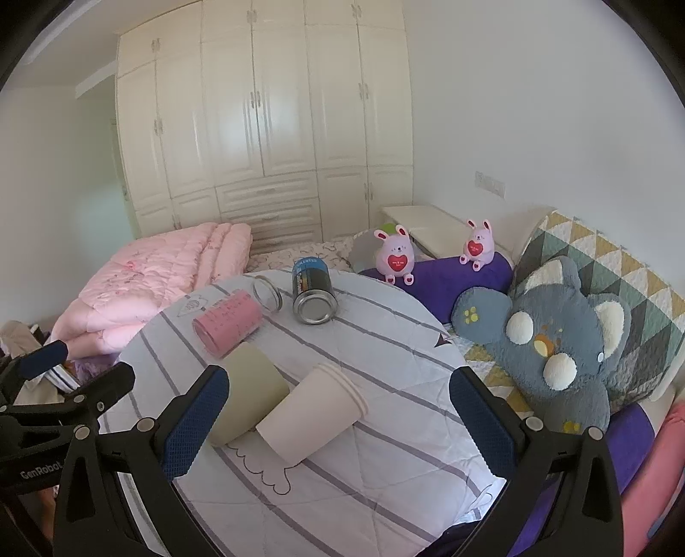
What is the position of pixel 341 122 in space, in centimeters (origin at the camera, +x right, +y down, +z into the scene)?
(3.6, -130.0, 170.2)

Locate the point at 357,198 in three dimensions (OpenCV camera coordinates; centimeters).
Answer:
(16.3, -77.7, 203.7)

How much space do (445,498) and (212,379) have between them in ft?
0.759

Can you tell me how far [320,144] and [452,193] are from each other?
3.372 ft

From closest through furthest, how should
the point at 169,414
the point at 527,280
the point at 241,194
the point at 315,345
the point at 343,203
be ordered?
the point at 169,414 < the point at 315,345 < the point at 527,280 < the point at 241,194 < the point at 343,203

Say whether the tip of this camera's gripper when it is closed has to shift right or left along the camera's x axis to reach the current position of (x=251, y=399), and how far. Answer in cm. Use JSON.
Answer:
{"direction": "left", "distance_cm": 8.6}

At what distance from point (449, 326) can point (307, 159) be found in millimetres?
1619

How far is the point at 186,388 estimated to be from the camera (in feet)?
0.999

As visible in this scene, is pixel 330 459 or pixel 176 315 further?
pixel 176 315

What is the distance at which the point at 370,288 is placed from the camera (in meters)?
0.472

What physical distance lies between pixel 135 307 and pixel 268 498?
3.036ft

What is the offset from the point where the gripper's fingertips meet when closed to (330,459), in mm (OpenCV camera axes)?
(-8, 127, 98)

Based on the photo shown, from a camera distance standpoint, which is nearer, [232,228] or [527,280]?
[527,280]

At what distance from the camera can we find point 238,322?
13.93 inches

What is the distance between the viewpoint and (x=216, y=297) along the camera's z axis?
1.588 ft

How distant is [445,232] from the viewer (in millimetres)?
1358

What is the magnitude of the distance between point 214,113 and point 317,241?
1.364 meters

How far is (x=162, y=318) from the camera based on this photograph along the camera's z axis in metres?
0.443

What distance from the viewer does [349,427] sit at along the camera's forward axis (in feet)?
0.845

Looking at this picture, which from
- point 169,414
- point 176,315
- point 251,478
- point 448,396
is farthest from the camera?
point 176,315

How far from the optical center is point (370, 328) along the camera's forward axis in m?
0.390

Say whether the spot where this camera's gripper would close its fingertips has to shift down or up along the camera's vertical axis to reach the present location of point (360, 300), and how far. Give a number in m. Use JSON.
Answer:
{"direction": "up", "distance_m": 0.027}

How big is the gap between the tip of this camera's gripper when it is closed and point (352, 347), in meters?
0.236

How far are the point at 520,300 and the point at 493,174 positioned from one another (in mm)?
812

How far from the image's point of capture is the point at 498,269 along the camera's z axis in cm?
79.5

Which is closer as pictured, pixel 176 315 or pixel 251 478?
pixel 251 478

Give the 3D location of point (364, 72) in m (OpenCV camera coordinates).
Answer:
(0.214, -1.704, 1.488)
